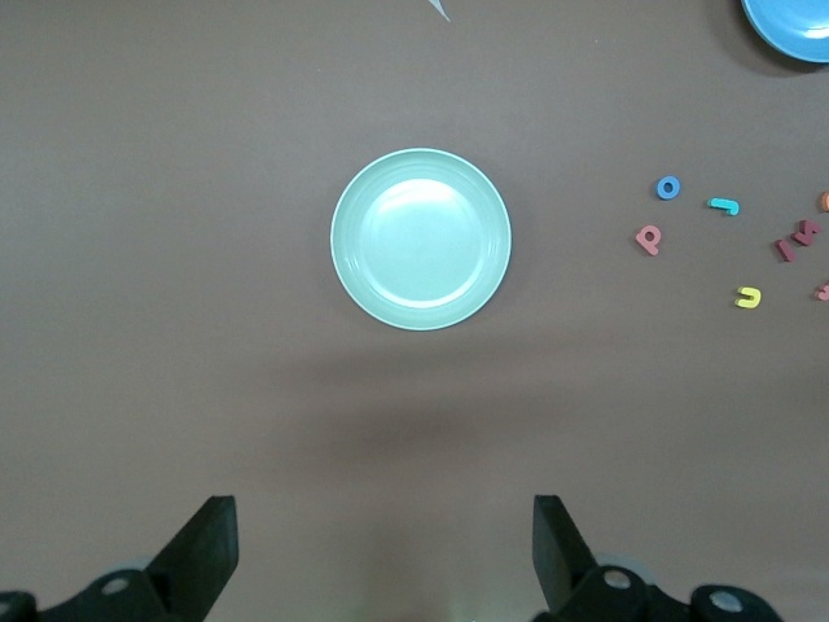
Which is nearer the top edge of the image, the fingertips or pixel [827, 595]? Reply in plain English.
The fingertips are closer to the top edge than pixel [827, 595].
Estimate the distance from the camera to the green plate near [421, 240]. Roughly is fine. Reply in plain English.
It's roughly 567 mm from the lens.
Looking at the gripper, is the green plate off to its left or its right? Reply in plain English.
right
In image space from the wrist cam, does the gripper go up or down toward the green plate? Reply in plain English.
In the picture, up.
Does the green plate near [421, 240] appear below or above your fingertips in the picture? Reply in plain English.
In the picture, the green plate near [421, 240] is above the fingertips.
